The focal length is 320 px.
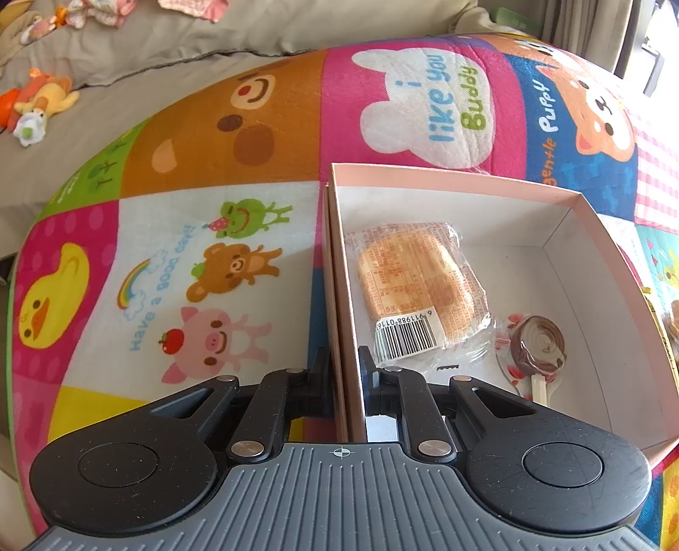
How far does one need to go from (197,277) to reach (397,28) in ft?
2.710

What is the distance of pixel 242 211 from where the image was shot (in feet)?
0.830

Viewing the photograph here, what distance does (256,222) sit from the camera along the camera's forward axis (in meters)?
0.245

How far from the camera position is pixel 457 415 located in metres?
0.081

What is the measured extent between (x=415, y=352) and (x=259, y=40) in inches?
35.60

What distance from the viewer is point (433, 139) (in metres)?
0.254

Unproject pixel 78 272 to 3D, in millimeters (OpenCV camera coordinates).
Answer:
(-266, -8, 237)

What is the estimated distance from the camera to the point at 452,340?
0.477 ft

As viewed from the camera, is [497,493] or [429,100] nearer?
[497,493]

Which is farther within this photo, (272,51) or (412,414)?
(272,51)

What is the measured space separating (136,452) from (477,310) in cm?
15.2

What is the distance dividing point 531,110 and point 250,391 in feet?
1.112

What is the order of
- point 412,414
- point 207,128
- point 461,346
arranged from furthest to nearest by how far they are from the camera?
point 207,128
point 461,346
point 412,414

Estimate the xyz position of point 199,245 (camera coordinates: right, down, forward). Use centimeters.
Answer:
(-11.5, -2.8, 23.6)

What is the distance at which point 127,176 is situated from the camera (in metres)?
0.244

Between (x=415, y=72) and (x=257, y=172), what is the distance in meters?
0.173

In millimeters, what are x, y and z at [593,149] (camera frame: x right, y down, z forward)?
(283, -148, 252)

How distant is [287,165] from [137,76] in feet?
2.812

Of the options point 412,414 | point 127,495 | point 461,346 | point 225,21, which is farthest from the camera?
point 225,21

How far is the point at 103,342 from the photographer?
18.3 centimetres

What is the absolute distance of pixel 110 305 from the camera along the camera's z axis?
20.8cm

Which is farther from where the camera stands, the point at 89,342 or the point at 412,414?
the point at 89,342

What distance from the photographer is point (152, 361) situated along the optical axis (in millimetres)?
169
